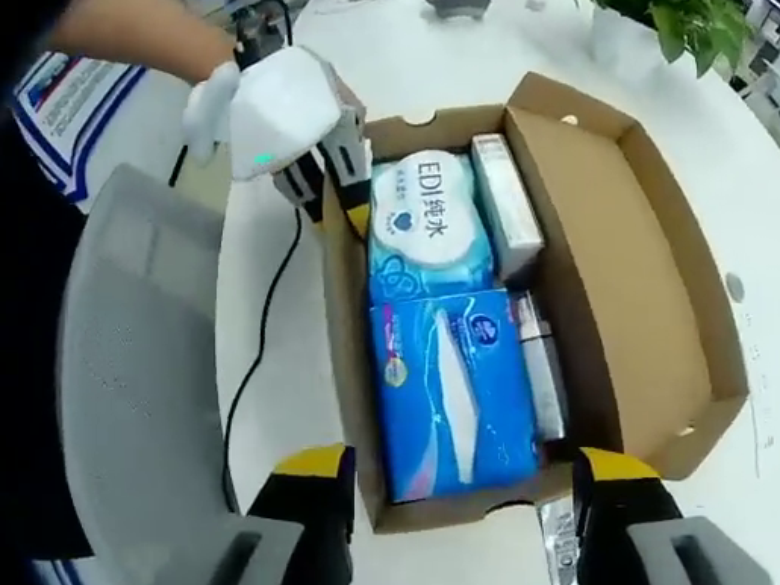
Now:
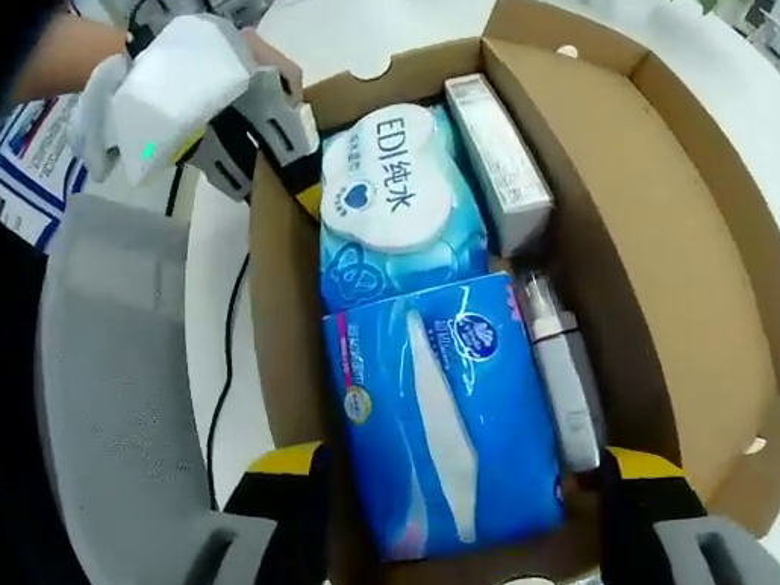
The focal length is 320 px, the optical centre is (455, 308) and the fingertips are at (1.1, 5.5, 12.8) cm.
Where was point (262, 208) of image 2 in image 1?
[328, 217]
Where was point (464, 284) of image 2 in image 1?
[475, 294]
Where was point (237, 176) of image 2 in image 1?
[301, 186]
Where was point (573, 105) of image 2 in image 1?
[566, 172]
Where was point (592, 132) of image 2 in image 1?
[577, 195]
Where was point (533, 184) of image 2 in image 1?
[531, 229]
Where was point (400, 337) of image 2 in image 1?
[429, 326]
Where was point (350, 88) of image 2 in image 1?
[400, 130]
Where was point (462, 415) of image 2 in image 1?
[471, 385]
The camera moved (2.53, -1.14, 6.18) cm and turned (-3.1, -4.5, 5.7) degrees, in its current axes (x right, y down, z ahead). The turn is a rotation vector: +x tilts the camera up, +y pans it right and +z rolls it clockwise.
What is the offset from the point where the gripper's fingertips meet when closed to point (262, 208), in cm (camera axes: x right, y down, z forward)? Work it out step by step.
Match in image 1: (328, 217)
Lens distortion: too large to triangulate
Depth by eye ≈ 14.2 cm
Right of the camera ≈ -10.3 cm
Down from the camera ≈ -5.4 cm
From the fingertips = (right, down, depth) - fingertips = (-10.3, -5.4, 14.2) - (1.1, 5.5, 12.8) = (-11.4, -10.9, 1.4) cm
Between the fingers? no
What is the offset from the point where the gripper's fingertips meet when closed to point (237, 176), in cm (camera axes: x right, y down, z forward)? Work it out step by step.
Match in image 1: (301, 186)
Lens distortion: too large to triangulate
Depth by eye ≈ 15.3 cm
Right of the camera ≈ -13.7 cm
Down from the camera ≈ -8.3 cm
From the fingertips = (right, down, depth) - fingertips = (-13.7, -8.3, 15.3) - (1.1, 5.5, 12.8) = (-14.8, -13.8, 2.5) cm
Between the fingers? no
